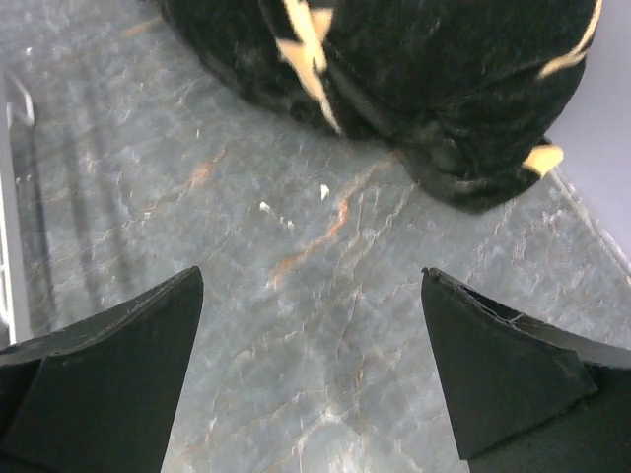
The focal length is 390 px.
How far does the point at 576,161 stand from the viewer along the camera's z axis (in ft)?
1.057

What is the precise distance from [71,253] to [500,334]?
0.910ft

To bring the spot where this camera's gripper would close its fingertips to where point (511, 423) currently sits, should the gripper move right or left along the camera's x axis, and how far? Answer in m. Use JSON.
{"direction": "right", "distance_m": 0.044}

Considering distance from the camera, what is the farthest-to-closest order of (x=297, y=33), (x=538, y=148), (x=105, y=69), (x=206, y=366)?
(x=105, y=69), (x=538, y=148), (x=206, y=366), (x=297, y=33)

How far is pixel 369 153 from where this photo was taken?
315mm

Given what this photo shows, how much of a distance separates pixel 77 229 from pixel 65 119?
0.101 metres

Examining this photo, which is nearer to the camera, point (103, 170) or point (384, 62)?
point (384, 62)

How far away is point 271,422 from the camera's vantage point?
234mm

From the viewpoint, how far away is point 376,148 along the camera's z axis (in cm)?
31.7

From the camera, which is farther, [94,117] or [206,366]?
[94,117]

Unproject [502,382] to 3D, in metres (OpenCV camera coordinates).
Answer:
(0.042, 0.033, 0.087)

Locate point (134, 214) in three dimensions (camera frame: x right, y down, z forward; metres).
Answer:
(-0.132, -0.017, 0.280)

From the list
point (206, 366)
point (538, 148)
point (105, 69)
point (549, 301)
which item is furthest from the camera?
point (105, 69)

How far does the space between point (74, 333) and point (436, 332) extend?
0.351ft

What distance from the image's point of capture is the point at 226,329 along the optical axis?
0.832 feet

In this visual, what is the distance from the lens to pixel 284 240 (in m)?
0.280

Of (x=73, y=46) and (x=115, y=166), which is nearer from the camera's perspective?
(x=115, y=166)

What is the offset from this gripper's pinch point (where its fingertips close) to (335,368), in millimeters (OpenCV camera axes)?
(15, 68, 99)

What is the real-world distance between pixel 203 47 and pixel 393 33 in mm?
123

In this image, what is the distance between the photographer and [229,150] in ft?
1.006

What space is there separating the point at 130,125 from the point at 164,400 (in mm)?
264

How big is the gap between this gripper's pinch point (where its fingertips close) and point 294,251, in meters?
0.129

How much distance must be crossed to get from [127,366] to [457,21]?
20.9 centimetres

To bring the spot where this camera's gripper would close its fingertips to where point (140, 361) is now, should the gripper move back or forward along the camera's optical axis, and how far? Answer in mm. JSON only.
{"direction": "back", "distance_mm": 53}

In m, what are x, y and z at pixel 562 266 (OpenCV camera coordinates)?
(0.186, 0.022, 0.287)

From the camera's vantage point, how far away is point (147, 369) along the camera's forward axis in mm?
100

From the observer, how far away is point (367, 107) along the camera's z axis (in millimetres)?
229
